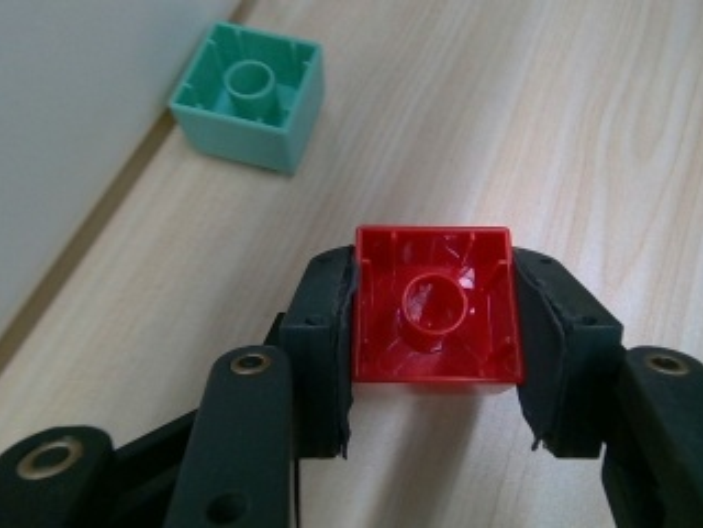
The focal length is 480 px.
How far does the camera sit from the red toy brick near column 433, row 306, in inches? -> 3.5
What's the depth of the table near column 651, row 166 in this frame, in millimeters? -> 145
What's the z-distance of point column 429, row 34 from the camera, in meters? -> 0.165
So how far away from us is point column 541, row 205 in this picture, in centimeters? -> 13.9
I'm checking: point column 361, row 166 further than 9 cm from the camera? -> yes
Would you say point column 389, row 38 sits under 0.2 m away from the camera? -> yes
